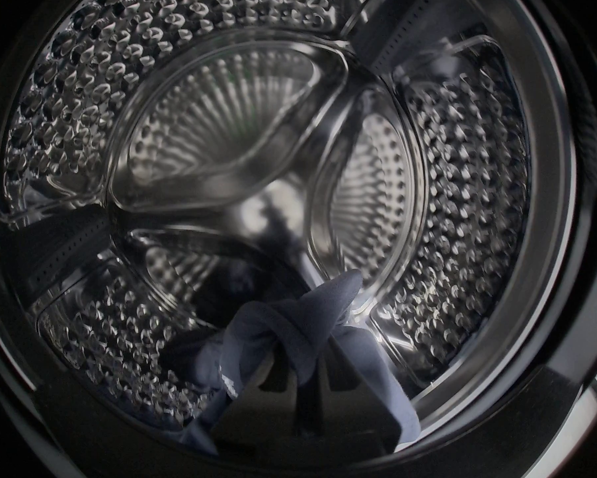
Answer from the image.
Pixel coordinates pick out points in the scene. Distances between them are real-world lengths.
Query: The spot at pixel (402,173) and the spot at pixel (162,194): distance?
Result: 34.0 cm
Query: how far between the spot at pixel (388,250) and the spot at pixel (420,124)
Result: 19.9 cm
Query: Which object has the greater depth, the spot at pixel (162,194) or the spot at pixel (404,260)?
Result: the spot at pixel (404,260)
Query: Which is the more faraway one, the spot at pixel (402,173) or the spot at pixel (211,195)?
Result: the spot at pixel (402,173)
